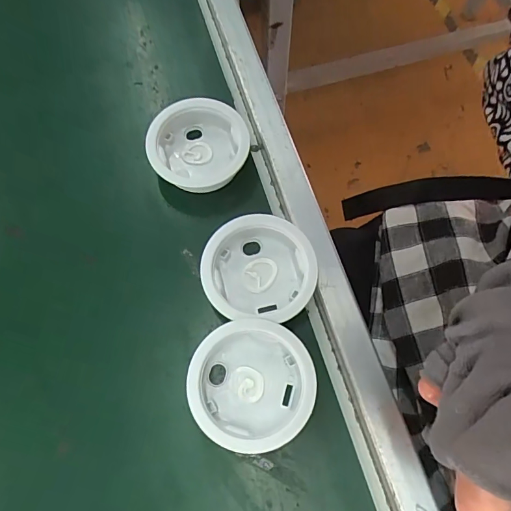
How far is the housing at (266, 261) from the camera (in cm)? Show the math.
Opposite edges: (200, 268), (318, 268)
Actual size: about 7.7 cm
Size in the image = 318 - 200 = 118 px
Focal length: about 420 px
Distance from the camera = focal length * actual size / size in the image = 420 * 7.7 / 118 = 27.4 cm
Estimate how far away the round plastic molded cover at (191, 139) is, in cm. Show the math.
Opposite edges: (144, 145), (250, 145)
Actual size: about 7.8 cm
Size in the image = 250 - 144 = 106 px
Distance from the camera = focal length * actual size / size in the image = 420 * 7.8 / 106 = 30.9 cm
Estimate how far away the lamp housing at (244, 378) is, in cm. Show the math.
Opposite edges: (251, 318), (251, 455)
Actual size: about 8.2 cm
Size in the image = 455 - 318 = 137 px
Distance from the camera = focal length * actual size / size in the image = 420 * 8.2 / 137 = 25.1 cm
